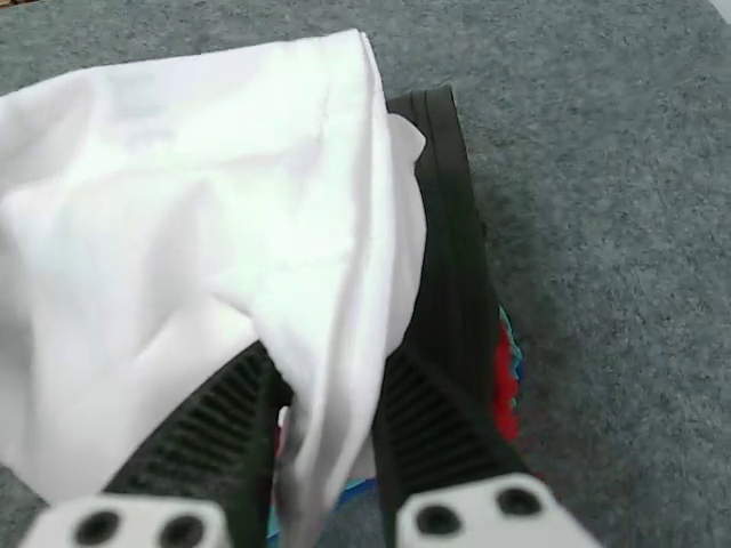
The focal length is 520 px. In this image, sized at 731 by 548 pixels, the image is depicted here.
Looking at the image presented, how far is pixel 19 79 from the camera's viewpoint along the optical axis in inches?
12.50

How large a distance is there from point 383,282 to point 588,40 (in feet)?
1.08

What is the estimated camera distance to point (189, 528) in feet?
0.24

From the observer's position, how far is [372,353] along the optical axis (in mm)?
112

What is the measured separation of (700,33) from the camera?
370mm

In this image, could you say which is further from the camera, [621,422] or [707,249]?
[707,249]

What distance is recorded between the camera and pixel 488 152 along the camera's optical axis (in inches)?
12.76

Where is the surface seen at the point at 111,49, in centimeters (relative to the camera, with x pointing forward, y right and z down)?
(32.8, -15.6, -13.7)

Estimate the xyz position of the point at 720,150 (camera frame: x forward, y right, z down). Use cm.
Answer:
(33.5, 23.3, -7.6)

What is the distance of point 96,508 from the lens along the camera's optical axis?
7.4 cm

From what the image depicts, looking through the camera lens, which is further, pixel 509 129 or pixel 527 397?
pixel 509 129

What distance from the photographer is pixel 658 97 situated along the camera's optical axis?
0.35m

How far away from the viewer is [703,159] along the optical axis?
33.2 centimetres

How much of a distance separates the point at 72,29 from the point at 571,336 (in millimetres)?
357

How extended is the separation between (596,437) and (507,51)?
9.78 inches

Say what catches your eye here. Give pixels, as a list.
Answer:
- red shirt (503, 383)
- white shirt (194, 217)

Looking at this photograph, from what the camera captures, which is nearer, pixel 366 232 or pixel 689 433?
pixel 366 232

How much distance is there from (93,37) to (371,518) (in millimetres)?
329
